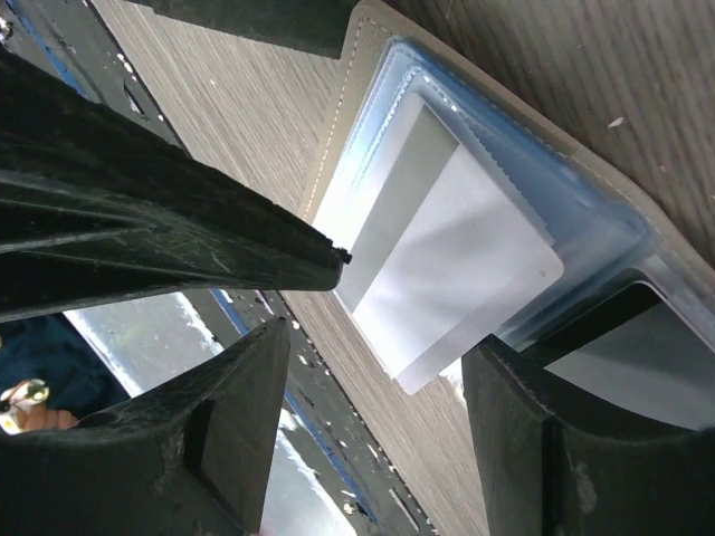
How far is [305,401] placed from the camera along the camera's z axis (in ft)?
0.963

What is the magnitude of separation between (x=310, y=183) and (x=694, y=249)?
0.381 feet

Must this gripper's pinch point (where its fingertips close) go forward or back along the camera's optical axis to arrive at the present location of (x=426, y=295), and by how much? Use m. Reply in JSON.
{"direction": "back", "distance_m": 0.018}

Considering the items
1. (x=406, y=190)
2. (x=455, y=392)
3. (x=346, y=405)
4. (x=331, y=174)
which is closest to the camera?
(x=406, y=190)

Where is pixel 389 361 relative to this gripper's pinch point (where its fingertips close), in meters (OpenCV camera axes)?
(0.005, 0.010, 0.008)

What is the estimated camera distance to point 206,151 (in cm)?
21.0

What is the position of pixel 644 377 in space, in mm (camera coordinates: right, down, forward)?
(70, 27, 113)

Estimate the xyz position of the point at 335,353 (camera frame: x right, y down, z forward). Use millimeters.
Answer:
(-10, 42, 237)

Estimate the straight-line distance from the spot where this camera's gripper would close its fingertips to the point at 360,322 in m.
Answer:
0.013

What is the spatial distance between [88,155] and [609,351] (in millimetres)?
115

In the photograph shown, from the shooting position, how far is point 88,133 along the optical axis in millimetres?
63

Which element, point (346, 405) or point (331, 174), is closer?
point (331, 174)

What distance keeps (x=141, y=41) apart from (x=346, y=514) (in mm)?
327

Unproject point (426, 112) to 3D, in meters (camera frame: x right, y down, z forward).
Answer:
(0.016, -0.036, 0.110)

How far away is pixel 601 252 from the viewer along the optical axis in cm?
10.2

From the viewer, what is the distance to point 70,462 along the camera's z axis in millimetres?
48

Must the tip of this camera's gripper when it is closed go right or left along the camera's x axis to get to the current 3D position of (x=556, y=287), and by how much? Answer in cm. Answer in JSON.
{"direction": "right", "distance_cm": 4.2}

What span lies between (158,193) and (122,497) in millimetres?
39

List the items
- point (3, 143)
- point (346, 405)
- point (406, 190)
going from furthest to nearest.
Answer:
point (346, 405), point (406, 190), point (3, 143)

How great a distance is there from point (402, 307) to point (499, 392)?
4.6 cm

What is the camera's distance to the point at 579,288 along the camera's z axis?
0.362 ft

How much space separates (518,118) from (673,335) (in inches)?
2.34

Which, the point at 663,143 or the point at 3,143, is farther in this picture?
the point at 663,143

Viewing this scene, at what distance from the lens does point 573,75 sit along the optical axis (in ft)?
0.323

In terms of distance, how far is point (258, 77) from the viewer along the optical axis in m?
0.163

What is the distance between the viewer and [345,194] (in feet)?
0.469

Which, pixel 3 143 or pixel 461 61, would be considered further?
pixel 461 61
